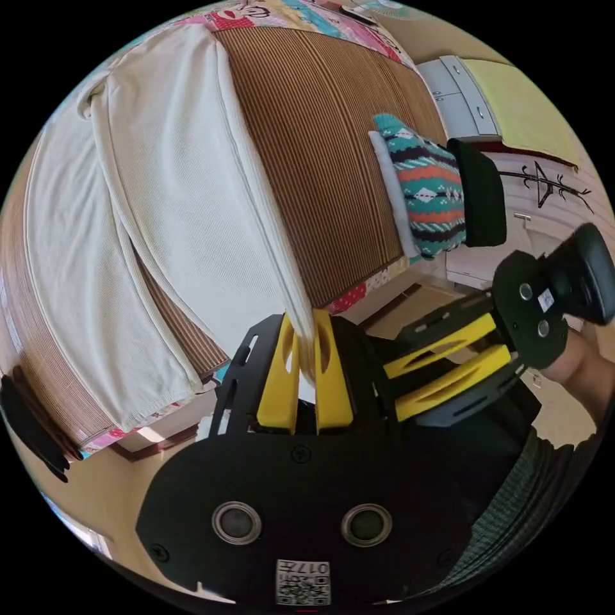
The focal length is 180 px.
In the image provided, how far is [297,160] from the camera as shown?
242 millimetres

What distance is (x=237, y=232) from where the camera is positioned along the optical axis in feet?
0.748

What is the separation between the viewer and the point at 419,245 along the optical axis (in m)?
0.368

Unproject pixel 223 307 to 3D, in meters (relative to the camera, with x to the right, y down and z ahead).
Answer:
(-0.135, -0.011, 0.260)

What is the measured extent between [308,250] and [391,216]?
264 mm

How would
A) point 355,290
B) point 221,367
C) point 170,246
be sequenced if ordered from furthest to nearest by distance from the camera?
point 355,290
point 221,367
point 170,246

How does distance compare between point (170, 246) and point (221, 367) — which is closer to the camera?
point (170, 246)

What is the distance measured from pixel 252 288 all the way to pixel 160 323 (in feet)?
0.526

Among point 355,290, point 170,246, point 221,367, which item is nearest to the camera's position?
point 170,246

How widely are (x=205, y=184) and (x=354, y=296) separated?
0.374 m

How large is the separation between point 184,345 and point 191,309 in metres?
0.067

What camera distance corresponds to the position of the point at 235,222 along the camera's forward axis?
22.2 cm

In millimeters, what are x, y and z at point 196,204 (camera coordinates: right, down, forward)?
(-158, -153, 192)

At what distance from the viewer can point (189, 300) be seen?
0.238 metres

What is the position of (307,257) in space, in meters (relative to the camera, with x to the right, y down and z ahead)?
(-0.005, -0.105, 0.322)

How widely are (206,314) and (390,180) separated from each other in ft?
1.515

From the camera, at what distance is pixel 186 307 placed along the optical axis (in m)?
0.240

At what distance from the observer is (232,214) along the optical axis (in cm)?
21.6

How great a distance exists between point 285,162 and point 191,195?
0.160 metres

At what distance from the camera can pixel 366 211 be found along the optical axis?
0.354m

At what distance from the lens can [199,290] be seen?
0.781ft

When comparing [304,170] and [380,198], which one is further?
[380,198]
